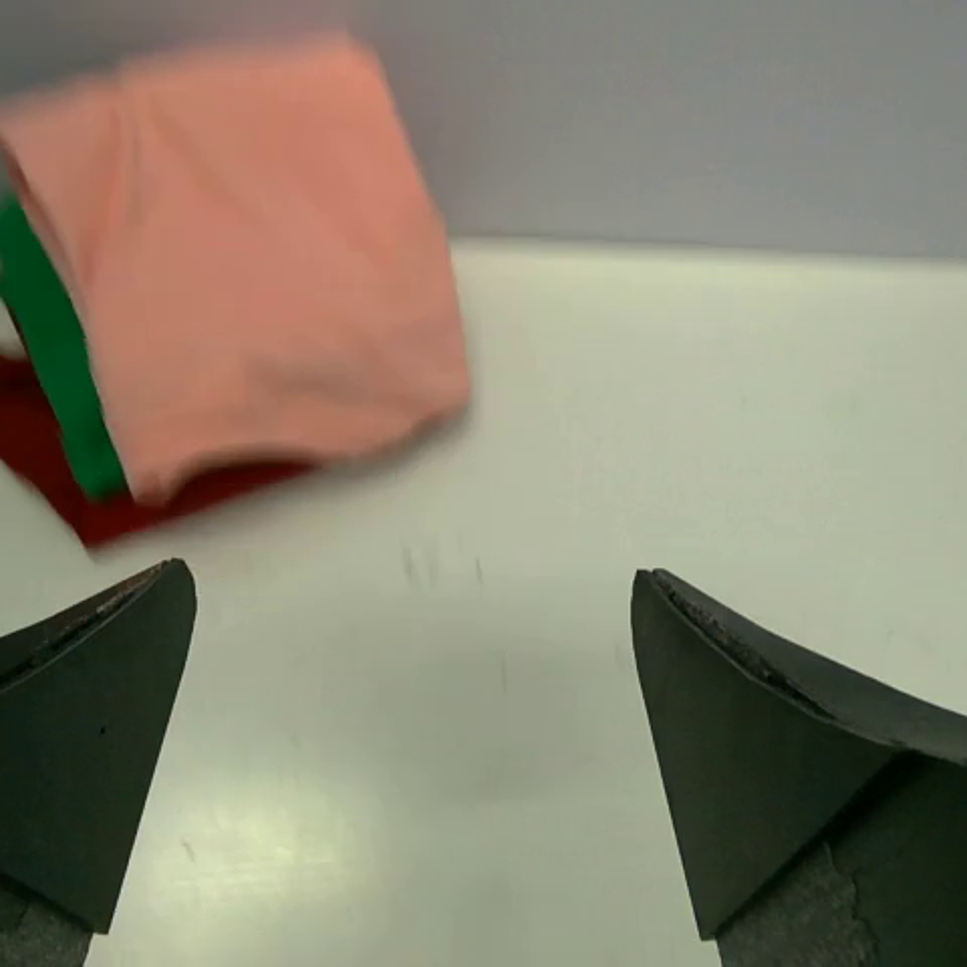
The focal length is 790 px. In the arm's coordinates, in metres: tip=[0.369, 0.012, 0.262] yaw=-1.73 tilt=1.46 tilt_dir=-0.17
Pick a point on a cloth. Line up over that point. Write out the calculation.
Cloth: pixel (234, 216)
Spot straight below the gripper: (365, 828)
Offset right in the image ≈ -0.090 m
Offset up in the image ≈ 0.273 m
Image right, in the arm's axes = (cos(yaw), sin(yaw)) = (cos(-1.73), sin(-1.73)) = (-0.159, -0.987)
Image up, in the arm's axes = (-sin(yaw), cos(yaw)) = (0.987, -0.159)
Move = offset right × image right + offset up × image up = -0.090 × (-0.159, -0.987) + 0.273 × (0.987, -0.159) = (0.284, 0.045) m
New position = tip + move = (0.369, 0.012) + (0.284, 0.045) = (0.653, 0.057) m
Distance to move = √(0.284² + 0.045²) = 0.288 m
Already lined up (within 0.02 m)? 0.288 ≥ 0.02, so no
